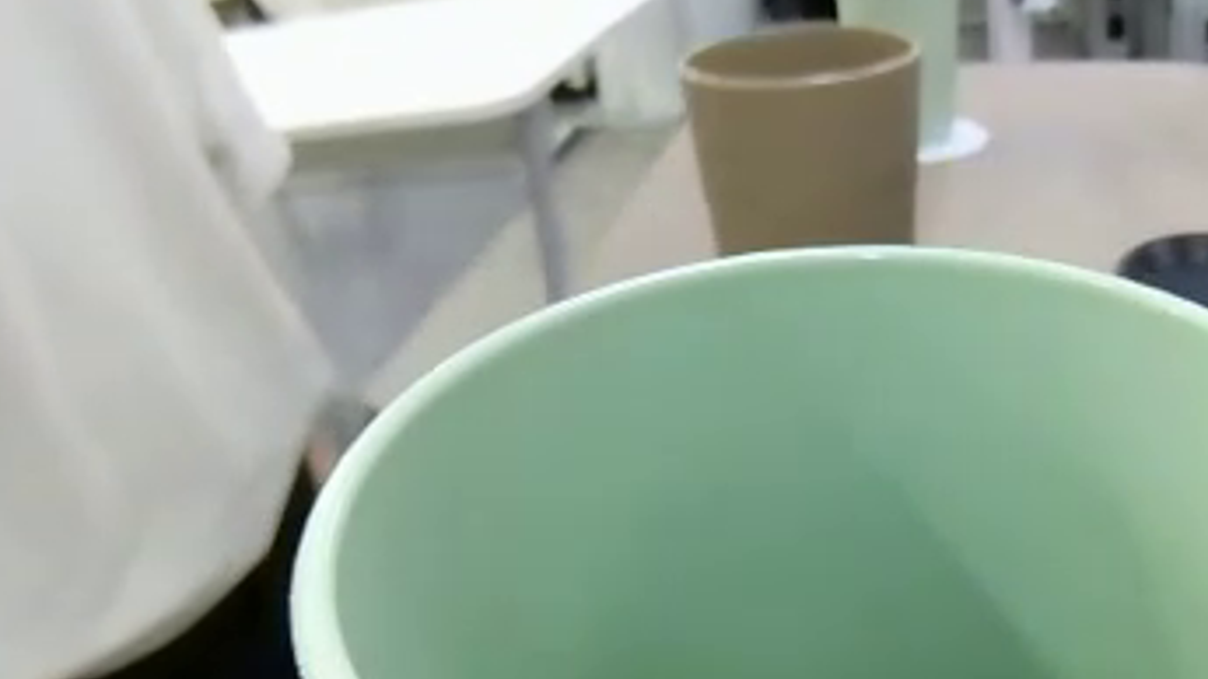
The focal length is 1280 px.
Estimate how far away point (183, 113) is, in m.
0.61
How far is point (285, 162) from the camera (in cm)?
77.5
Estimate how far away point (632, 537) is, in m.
0.12
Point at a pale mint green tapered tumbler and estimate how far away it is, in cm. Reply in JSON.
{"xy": [863, 666], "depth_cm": 13.6}
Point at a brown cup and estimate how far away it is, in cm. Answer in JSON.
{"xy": [803, 113], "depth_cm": 40.6}
